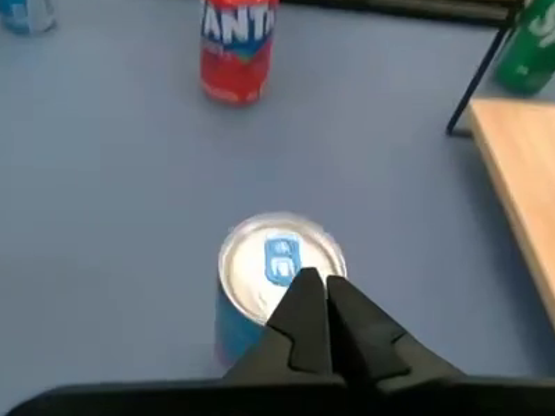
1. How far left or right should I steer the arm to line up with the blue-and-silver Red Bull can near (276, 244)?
left 0.6 in
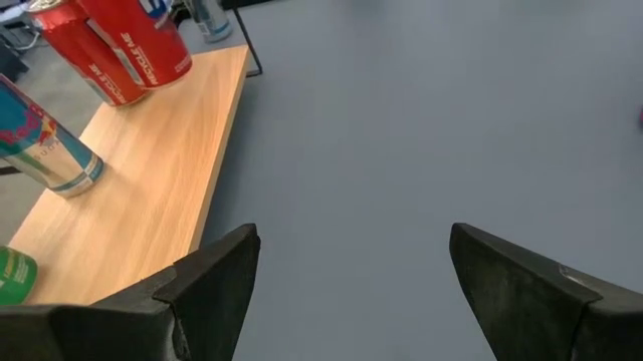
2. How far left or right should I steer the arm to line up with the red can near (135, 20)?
left 7.9 in
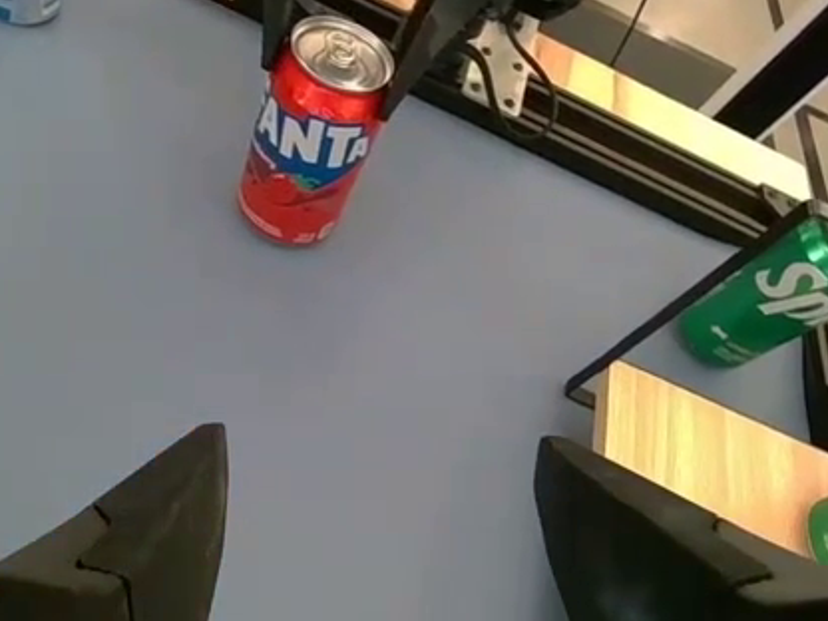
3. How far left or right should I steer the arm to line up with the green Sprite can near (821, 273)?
right 11.0 in
